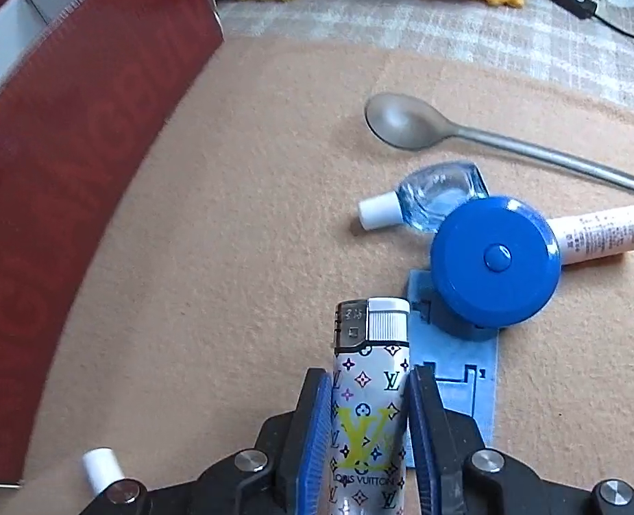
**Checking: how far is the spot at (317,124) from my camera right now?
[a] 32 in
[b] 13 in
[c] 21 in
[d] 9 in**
d

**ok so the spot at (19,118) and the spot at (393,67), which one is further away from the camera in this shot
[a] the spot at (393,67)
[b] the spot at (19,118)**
a

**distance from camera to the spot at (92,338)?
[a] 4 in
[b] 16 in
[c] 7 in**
c

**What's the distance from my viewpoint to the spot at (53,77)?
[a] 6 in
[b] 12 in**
a

